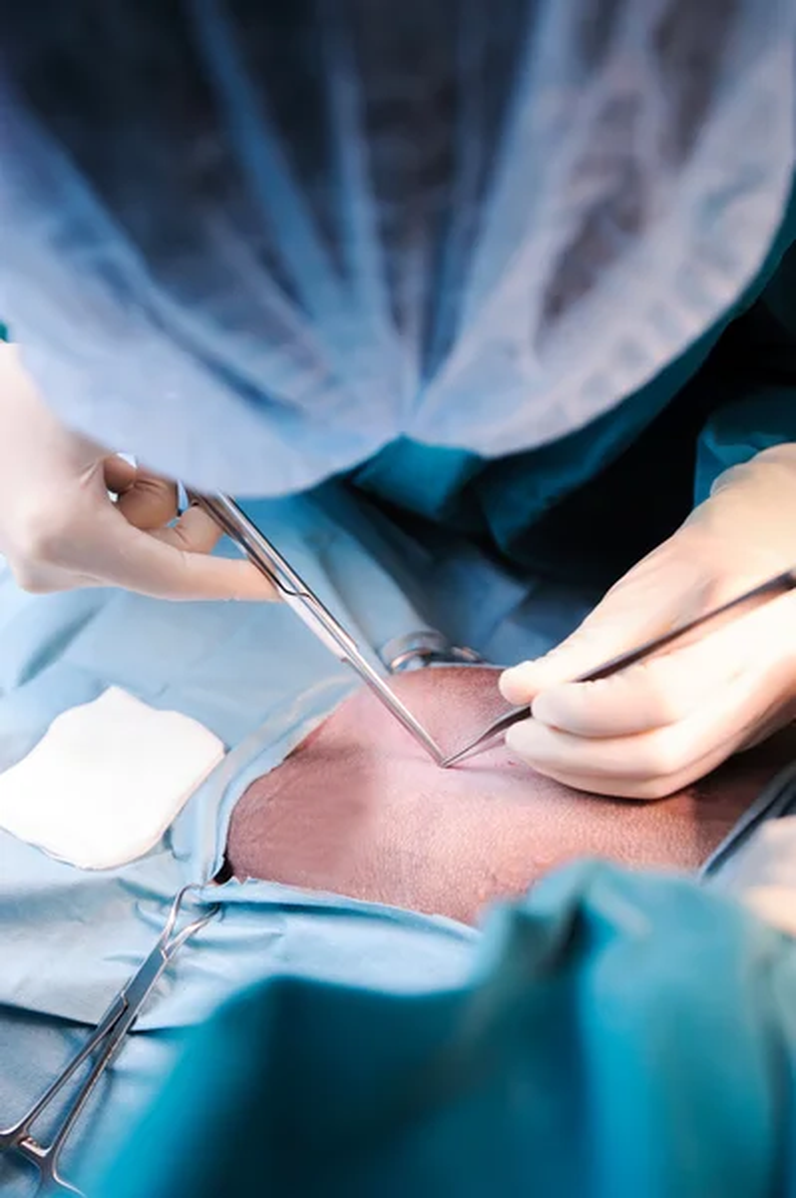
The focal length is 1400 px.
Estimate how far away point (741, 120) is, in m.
0.33
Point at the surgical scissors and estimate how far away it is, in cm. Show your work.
Pixel: (308, 607)
Edges: (186, 490), (443, 759)
Size in pixels = √((443 − 186)² + (759 − 490)²) = 372 px
True size ≈ 13.0 cm
Depth = focal length × true size / size in pixels = 1400 × 13.0 / 372 = 48.9 cm
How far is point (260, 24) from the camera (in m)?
0.30
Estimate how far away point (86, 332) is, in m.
0.32
